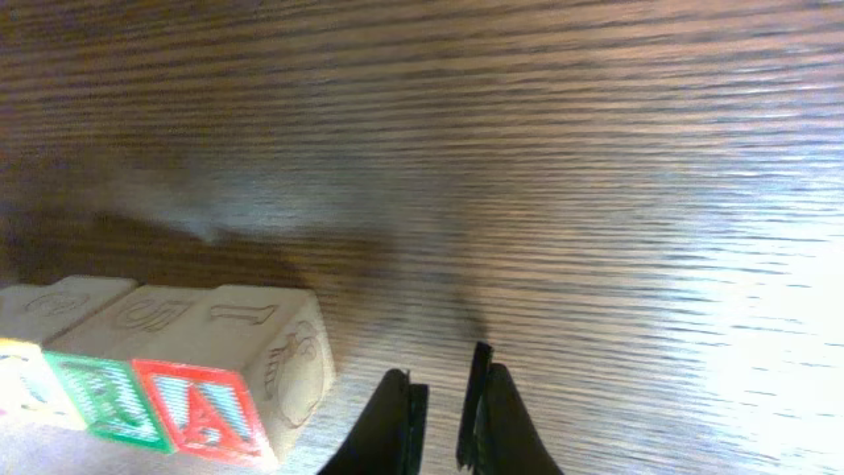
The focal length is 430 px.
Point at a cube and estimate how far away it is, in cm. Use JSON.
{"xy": [89, 354], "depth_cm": 9.9}
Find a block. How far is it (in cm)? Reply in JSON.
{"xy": [235, 370], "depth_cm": 8.7}
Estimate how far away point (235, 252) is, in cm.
11.2
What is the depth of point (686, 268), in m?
0.08
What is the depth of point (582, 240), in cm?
8.5
